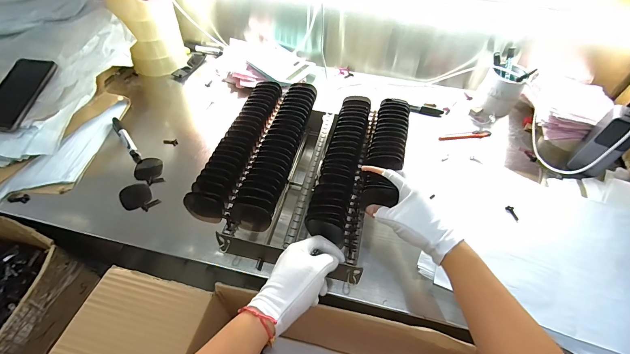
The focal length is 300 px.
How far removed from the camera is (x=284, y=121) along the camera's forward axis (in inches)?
19.76

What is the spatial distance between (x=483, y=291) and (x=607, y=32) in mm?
793

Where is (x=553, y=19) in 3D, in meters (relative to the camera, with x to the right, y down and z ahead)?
(0.618, -0.409, 0.772)

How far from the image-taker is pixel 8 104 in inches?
22.74

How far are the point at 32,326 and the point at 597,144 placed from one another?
3.272ft

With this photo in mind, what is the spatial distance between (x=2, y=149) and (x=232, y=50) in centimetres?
49.3

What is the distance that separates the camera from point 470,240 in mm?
480

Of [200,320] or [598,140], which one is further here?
[598,140]

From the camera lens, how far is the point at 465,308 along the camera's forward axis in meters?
0.323

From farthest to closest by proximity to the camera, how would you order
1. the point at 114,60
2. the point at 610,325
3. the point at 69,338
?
the point at 114,60
the point at 610,325
the point at 69,338

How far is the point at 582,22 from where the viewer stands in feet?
2.413

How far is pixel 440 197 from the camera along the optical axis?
536 mm

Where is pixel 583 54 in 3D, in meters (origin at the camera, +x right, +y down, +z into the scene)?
(0.667, -0.305, 0.742)

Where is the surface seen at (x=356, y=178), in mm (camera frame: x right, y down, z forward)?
(65, 2, 460)

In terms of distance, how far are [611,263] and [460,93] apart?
18.36 inches

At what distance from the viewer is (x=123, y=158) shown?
691mm

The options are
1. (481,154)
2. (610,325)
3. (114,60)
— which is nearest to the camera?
(610,325)

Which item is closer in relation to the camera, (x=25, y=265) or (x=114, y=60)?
(x=25, y=265)

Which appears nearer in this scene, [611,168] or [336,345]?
[336,345]

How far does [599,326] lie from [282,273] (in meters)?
0.434

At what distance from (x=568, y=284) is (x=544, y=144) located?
14.83 inches

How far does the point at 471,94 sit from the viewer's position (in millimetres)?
757

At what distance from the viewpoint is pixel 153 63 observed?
75.9 cm
